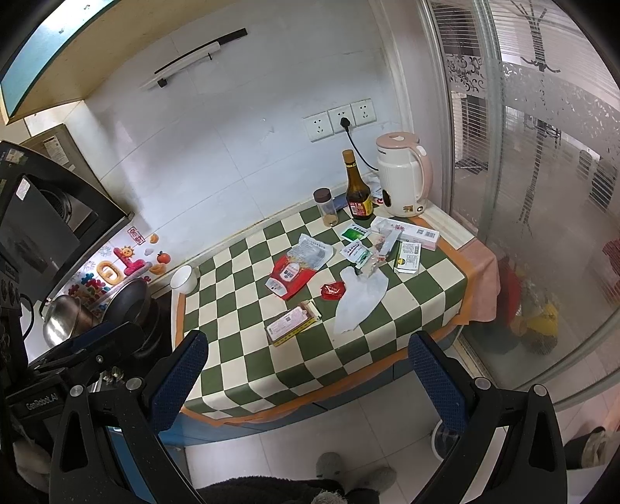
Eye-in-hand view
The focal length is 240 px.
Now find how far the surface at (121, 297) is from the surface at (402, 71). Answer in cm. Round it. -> 116 centimeters
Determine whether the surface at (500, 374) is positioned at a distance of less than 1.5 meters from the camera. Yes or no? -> Yes
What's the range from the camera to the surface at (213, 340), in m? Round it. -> 0.60 meters
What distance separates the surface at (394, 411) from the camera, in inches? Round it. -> 37 inches
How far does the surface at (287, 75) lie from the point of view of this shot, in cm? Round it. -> 54 centimeters
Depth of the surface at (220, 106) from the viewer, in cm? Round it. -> 54 centimeters
